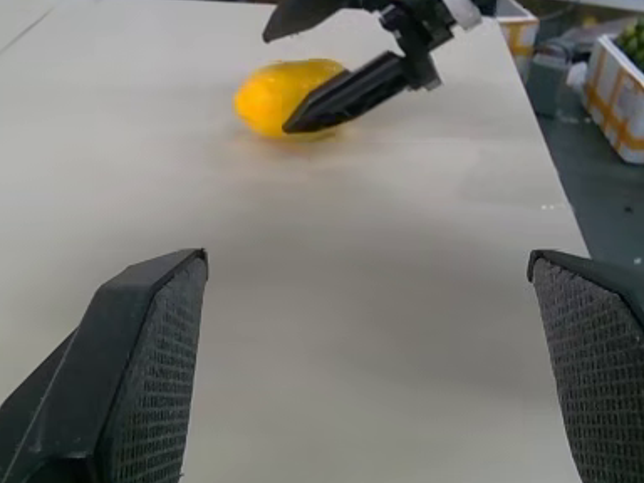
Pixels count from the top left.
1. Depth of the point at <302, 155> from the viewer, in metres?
~0.384 metres
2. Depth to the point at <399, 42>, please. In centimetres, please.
~34.7 centimetres
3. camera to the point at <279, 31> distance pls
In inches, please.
~15.8 inches
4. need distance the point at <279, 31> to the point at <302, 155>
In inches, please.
~3.2 inches
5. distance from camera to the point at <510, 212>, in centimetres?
~35.1 centimetres
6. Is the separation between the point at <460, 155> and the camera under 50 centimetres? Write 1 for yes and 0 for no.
1
